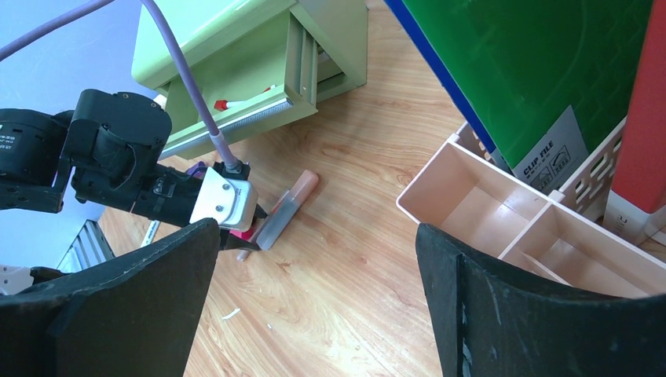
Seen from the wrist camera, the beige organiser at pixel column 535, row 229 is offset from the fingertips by 134 mm right.
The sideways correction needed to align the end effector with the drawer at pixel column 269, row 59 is 76 mm left.
